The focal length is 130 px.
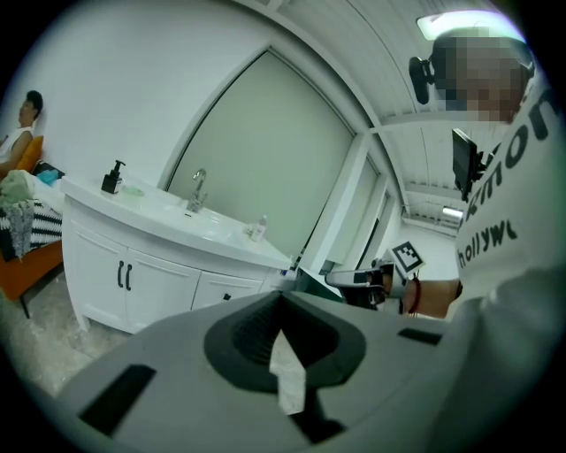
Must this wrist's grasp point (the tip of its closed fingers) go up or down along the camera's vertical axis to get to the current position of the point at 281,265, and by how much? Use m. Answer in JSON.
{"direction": "down", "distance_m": 0.130}

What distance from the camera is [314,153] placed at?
1375mm

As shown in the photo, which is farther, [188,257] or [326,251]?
[326,251]

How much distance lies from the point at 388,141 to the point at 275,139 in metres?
1.82

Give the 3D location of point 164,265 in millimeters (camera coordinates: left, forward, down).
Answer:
(431, 382, 143)

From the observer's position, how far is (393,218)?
2730 mm

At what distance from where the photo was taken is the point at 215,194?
100.1cm

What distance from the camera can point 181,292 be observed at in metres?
0.43

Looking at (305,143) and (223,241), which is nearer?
(223,241)

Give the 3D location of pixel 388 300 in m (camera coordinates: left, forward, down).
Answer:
(-0.187, 0.179, 0.129)

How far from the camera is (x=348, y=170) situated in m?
1.56

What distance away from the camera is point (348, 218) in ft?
6.58

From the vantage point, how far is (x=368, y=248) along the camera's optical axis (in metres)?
2.75

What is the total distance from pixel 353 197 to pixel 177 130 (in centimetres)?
222.8

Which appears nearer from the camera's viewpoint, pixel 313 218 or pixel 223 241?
pixel 223 241

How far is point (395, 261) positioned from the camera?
7.40 inches

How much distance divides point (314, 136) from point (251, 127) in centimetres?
72.5

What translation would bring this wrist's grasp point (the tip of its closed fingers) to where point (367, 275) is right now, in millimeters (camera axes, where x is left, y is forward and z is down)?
(-144, 96, 34)

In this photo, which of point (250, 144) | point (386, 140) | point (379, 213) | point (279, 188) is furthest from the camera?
point (379, 213)

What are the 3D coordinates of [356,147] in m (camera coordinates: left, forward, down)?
(-1.037, 1.551, -1.106)

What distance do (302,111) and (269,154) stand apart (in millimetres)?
659

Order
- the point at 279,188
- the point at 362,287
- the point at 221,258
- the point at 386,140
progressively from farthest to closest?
the point at 386,140 > the point at 279,188 > the point at 221,258 > the point at 362,287

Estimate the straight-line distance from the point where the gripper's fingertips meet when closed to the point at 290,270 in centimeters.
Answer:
154.4

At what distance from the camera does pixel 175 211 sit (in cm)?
59.8

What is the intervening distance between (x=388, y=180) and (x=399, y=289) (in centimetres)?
297.7

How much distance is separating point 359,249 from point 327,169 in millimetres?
1492

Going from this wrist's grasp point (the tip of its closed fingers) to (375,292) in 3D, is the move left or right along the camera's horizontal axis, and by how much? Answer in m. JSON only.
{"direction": "right", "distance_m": 0.167}
